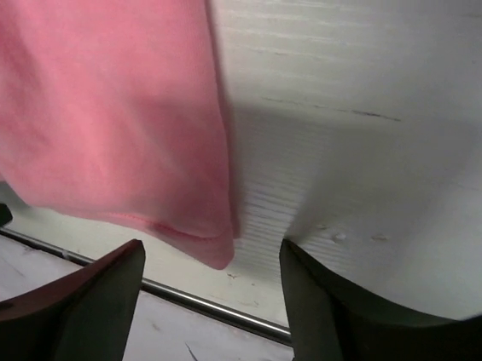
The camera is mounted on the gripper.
How far must the end effector move forward until its tips are level with the point at x=210, y=307? 9 millimetres
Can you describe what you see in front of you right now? A pink cloth lies on a pale surface with a wood-grain pattern, filling much of the left side of my view. My two dark gripper fingers reach in from the bottom, and a corner of the cloth sits between them. Along the lower left, a dark line marks the edge of the surface, with a whitish area beyond it.
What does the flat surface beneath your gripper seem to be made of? It seems to be wood, or something with a wood-look finish.
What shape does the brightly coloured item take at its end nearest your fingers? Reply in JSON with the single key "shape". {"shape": "narrow corner with a rounded tip"}
